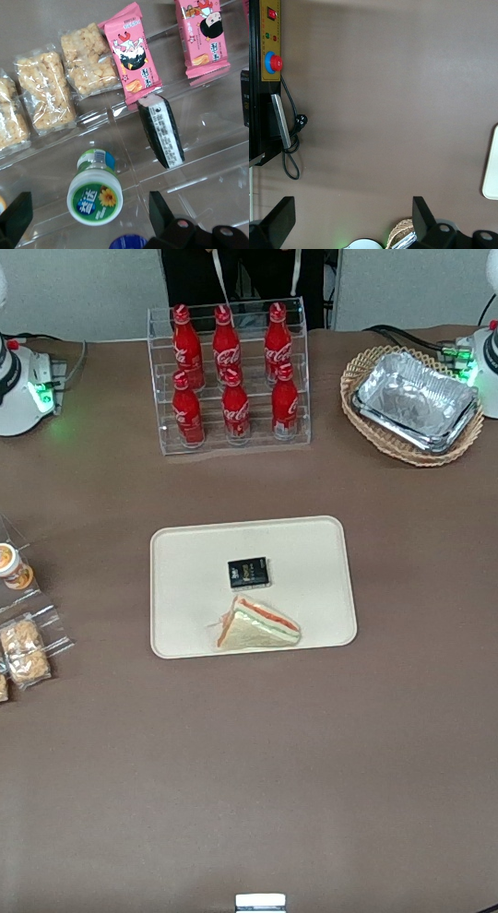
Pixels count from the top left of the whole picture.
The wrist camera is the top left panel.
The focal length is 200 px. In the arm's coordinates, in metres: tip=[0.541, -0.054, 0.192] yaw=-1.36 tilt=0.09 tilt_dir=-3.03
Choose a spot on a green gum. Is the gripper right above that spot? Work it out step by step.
Green gum: at (94, 193)
Where the gripper would land: (95, 168)
Error right in the image ≈ 0.000 m
Error up in the image ≈ -0.019 m
Image right, in the arm's axes = (cos(yaw), sin(yaw)) = (cos(-1.36), sin(-1.36)) = (0.209, -0.978)
Image up, in the arm's axes = (-sin(yaw), cos(yaw)) = (0.978, 0.209)
Move = error right * image right + error up * image up = 0.000 * (0.209, -0.978) + (-0.019) * (0.978, 0.209) = (-0.019, -0.004) m
Goal = tip + move = (0.541, -0.054) + (-0.019, -0.004) = (0.522, -0.058) m
Length of the move = sqrt((-0.019)^2 + (-0.004)^2) = 0.019 m
Lined up (within 0.02 m)? 0.019 < 0.02, so yes
